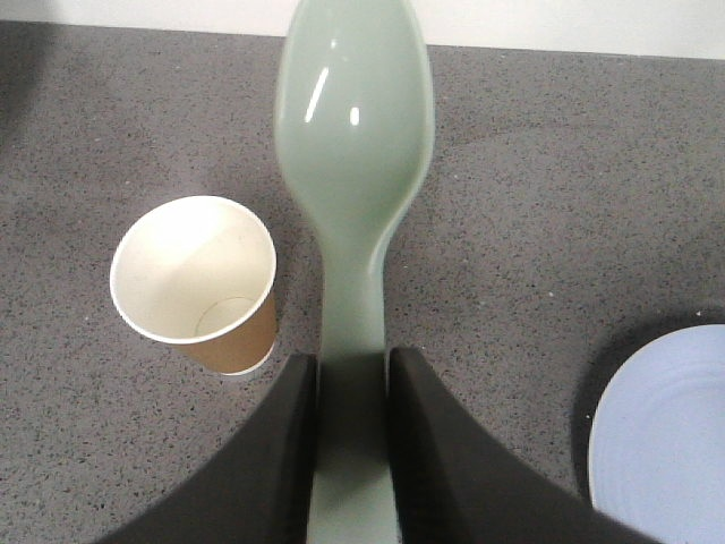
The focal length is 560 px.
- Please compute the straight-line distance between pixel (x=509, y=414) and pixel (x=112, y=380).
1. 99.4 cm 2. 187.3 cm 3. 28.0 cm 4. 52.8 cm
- 3
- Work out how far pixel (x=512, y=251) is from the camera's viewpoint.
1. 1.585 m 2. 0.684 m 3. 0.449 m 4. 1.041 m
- 3
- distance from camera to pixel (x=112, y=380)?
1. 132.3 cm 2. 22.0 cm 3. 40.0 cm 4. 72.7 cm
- 3
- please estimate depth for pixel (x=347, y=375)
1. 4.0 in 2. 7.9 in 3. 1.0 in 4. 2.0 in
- 1
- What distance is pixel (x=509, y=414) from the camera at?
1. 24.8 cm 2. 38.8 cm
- 2
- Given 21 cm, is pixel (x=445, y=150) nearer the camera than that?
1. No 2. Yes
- 1
